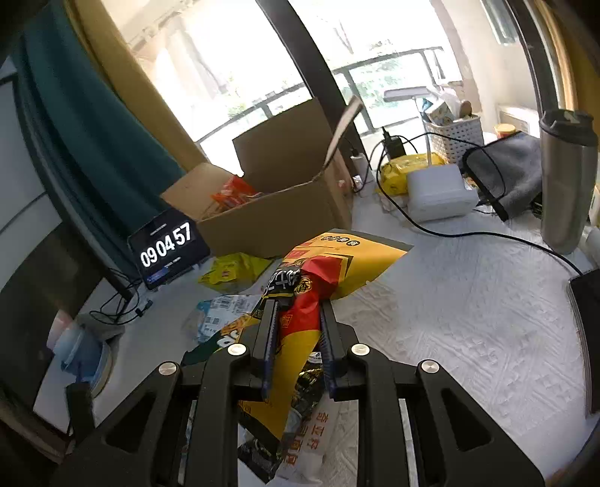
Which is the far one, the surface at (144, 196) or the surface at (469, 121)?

surface at (144, 196)

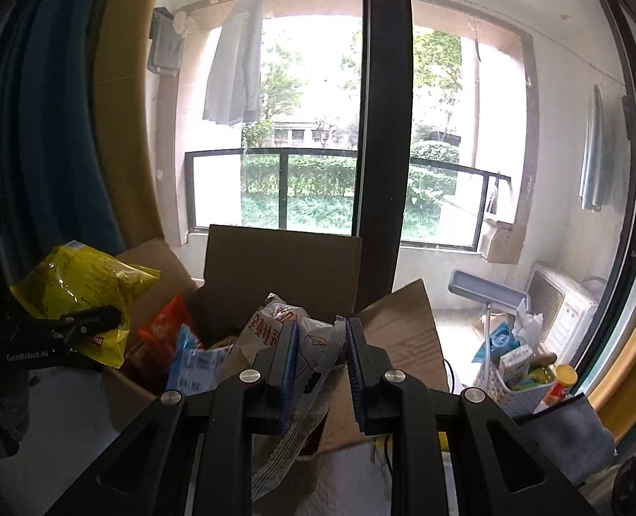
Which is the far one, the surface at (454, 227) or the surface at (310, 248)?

surface at (454, 227)

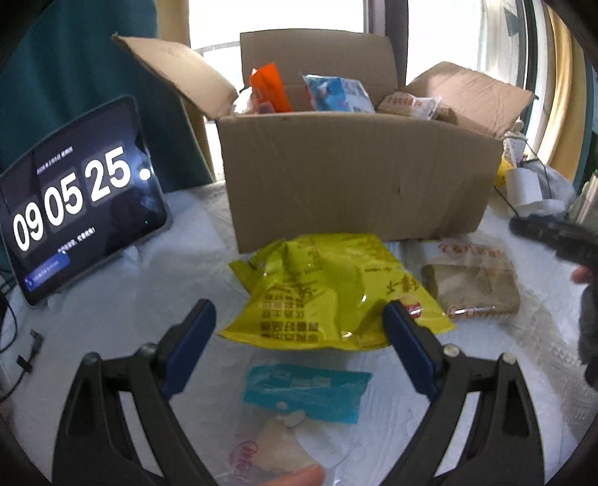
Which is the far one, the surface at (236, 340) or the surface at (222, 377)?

surface at (222, 377)

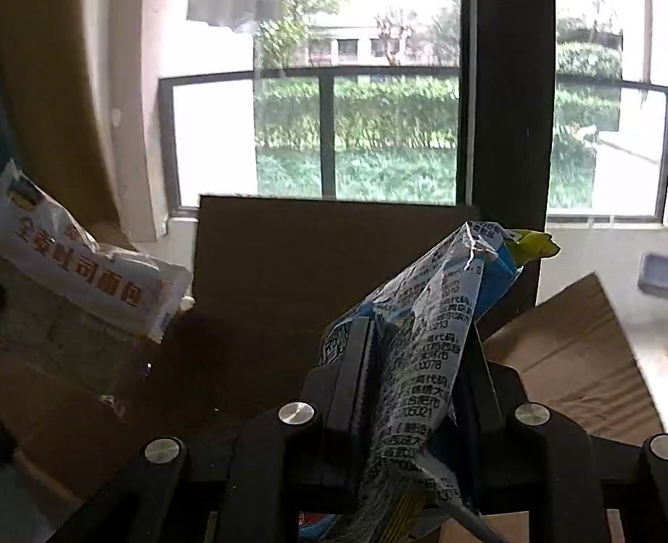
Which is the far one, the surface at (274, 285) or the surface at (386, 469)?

surface at (274, 285)

